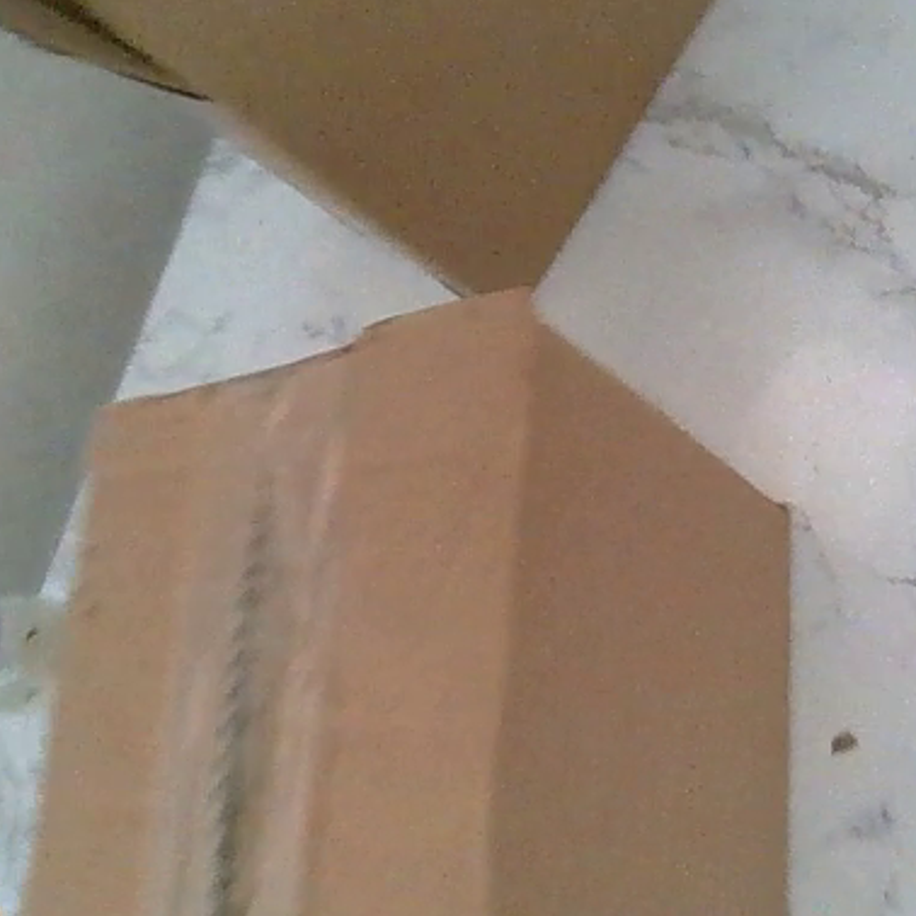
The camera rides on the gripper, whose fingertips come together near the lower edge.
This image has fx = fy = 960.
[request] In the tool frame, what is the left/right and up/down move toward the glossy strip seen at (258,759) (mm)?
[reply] left 43 mm, down 48 mm
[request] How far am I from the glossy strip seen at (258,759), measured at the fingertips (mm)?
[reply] 108 mm
